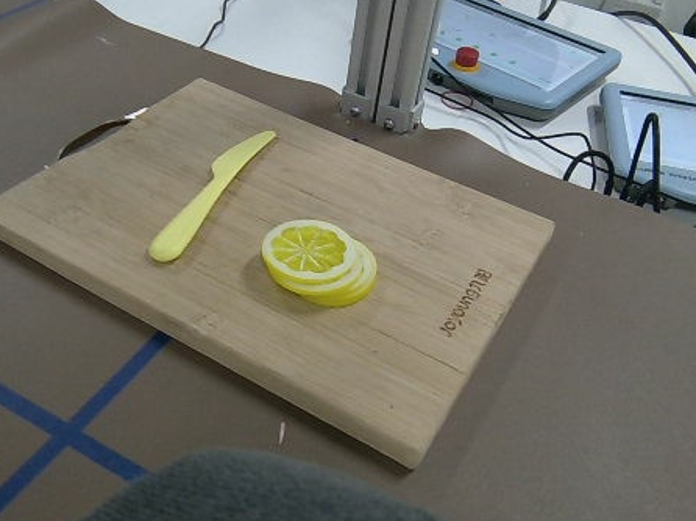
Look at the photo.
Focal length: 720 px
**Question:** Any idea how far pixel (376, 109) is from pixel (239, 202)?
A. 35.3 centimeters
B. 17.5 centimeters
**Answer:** B

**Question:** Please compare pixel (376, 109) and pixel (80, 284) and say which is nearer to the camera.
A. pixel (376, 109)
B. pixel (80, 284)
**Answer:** B

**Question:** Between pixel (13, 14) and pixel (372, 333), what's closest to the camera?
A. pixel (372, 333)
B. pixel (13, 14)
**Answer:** A

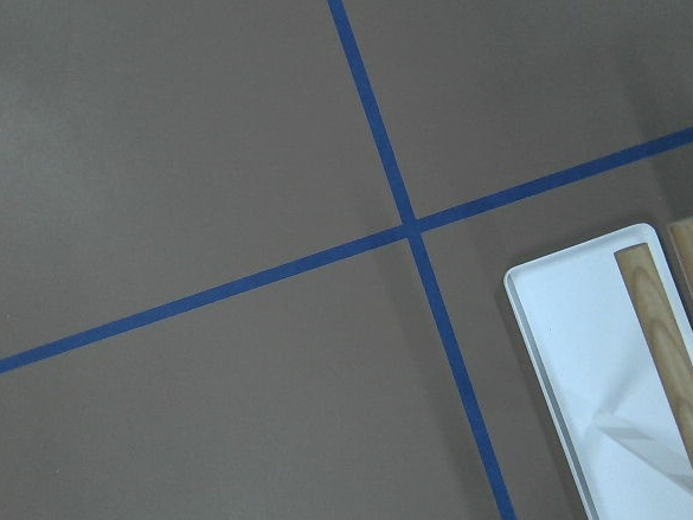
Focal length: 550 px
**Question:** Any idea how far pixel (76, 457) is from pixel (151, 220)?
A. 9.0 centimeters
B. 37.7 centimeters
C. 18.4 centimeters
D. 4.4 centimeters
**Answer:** C

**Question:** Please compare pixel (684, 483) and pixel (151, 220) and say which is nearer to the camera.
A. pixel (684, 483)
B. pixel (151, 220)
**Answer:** A

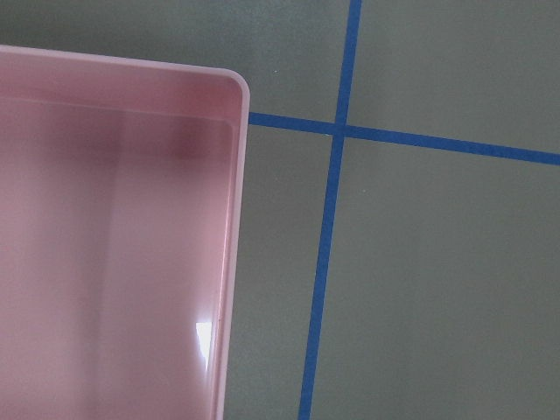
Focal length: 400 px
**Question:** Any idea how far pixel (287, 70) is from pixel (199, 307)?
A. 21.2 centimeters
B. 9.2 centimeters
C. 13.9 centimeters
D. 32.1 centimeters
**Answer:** A

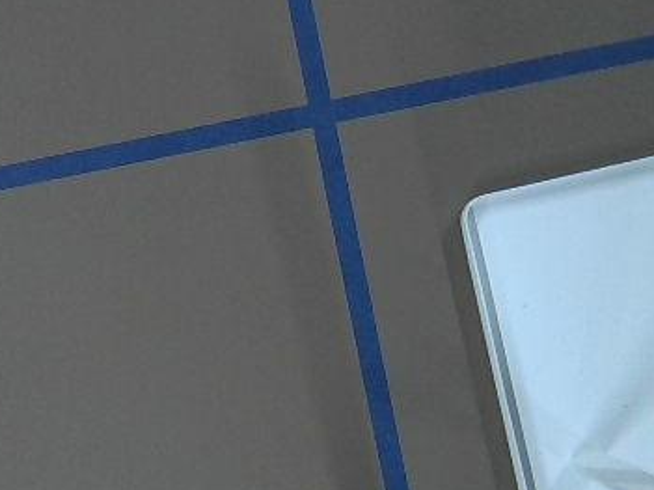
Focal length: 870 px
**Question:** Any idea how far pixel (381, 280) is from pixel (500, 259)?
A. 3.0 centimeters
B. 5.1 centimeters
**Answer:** B

